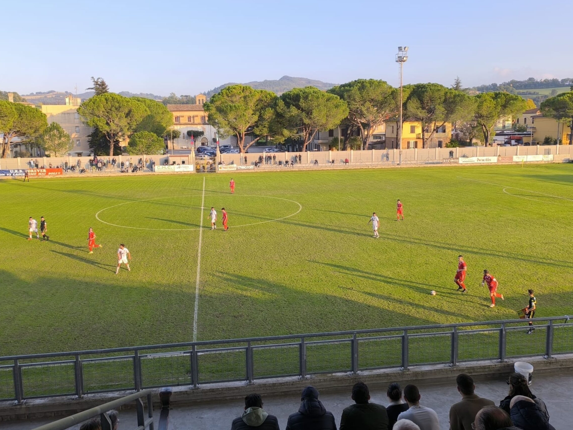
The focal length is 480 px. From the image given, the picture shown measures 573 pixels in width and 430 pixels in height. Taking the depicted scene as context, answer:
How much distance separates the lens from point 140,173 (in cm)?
6222

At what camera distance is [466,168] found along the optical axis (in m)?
64.2

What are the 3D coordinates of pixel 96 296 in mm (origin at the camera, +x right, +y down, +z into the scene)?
(-6610, 2817, 16636)

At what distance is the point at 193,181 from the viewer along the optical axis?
53.6 meters

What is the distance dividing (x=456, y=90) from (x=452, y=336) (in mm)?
74589

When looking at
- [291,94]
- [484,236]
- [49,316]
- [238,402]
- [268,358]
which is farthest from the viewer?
[291,94]

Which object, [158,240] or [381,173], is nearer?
[158,240]

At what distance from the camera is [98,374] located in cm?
1069

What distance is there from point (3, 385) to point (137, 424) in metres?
4.63

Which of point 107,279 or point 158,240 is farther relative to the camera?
point 158,240

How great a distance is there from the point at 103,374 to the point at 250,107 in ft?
219

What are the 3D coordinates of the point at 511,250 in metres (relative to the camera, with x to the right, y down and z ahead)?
(9.88, 1.58, 21.45)

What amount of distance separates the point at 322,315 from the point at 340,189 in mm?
30015

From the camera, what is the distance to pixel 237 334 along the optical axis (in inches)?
521

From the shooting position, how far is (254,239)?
80.6 ft

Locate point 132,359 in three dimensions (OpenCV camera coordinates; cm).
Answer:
(-321, 300, 996)

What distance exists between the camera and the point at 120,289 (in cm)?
1731

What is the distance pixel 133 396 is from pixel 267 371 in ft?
17.9

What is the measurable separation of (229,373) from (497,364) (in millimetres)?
5673

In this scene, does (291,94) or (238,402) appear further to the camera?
(291,94)

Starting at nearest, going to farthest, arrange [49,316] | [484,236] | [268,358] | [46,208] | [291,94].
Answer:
[268,358], [49,316], [484,236], [46,208], [291,94]

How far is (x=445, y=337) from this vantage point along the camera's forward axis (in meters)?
12.4

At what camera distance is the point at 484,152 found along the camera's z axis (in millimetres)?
76067
